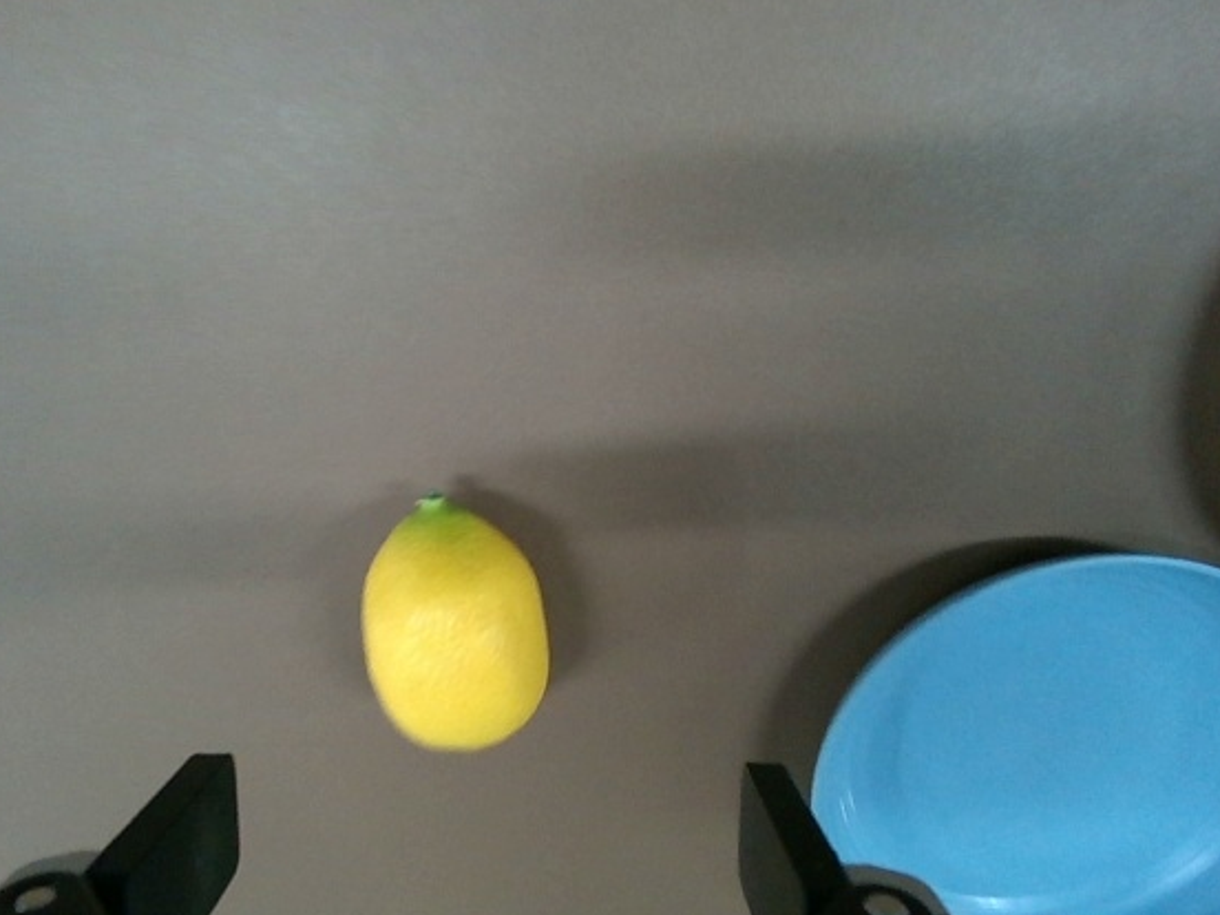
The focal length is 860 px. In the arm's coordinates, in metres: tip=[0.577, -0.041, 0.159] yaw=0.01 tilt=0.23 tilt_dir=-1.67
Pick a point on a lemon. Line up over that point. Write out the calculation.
Lemon: pixel (456, 628)
Where the gripper would land: (523, 542)
Offset right in the image ≈ -0.020 m
Offset up in the image ≈ -0.017 m
Image right, in the arm's axes = (cos(yaw), sin(yaw)) = (cos(0.01), sin(0.01)) = (1.000, 0.010)
Image up, in the arm's axes = (-sin(yaw), cos(yaw)) = (-0.010, 1.000)
Move = offset right × image right + offset up × image up = -0.020 × (1.000, 0.010) + (-0.017) × (-0.010, 1.000) = (-0.020, -0.017) m
Goal = tip + move = (0.577, -0.041) + (-0.020, -0.017) = (0.557, -0.058) m
Length of the move = √((-0.020)² + (-0.017)²) = 0.026 m
Lined up to begin with (within 0.02 m)? 0.026 ≥ 0.02, so no
